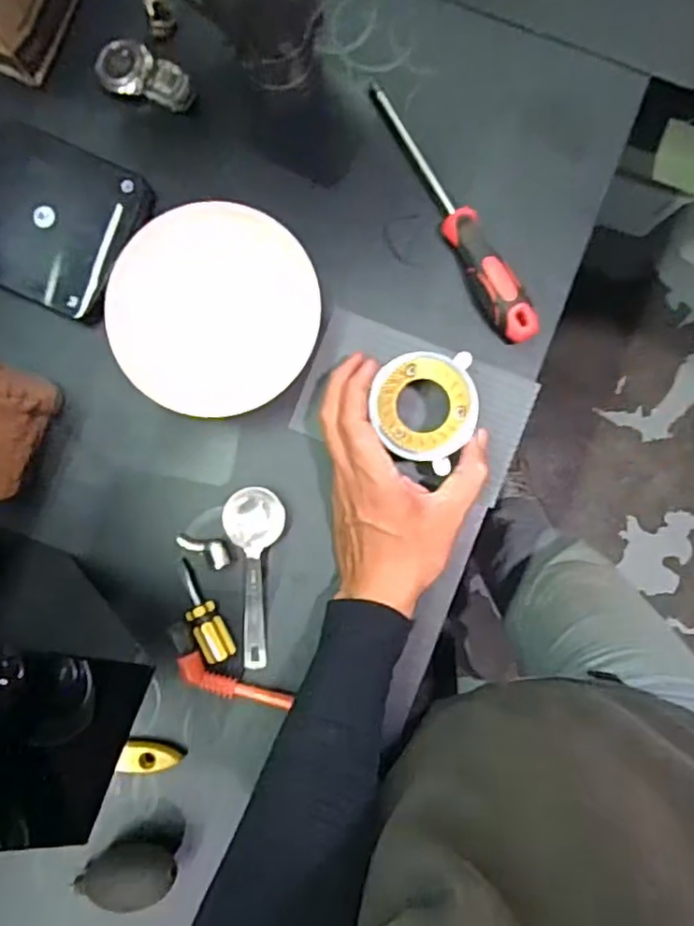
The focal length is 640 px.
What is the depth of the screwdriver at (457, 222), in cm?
47.5
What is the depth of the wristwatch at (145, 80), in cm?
48.3
